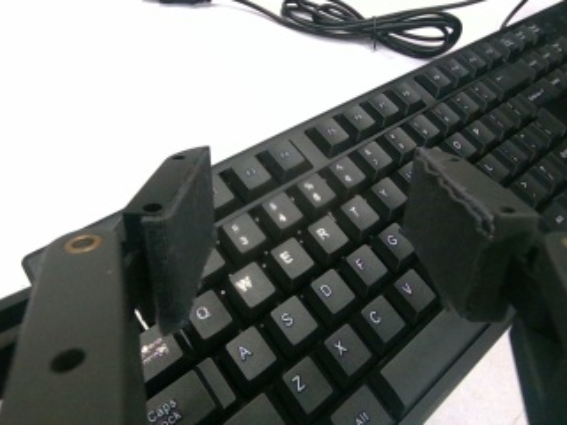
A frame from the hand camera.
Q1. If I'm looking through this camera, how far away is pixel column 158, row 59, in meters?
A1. 0.222 meters

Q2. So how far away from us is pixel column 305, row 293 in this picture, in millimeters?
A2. 145 millimeters

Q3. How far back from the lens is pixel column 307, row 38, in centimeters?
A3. 25.9 centimeters

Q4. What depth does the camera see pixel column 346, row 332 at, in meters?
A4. 0.138 meters

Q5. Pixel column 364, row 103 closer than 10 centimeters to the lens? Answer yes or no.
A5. no

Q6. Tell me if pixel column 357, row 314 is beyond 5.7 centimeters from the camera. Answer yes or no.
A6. yes

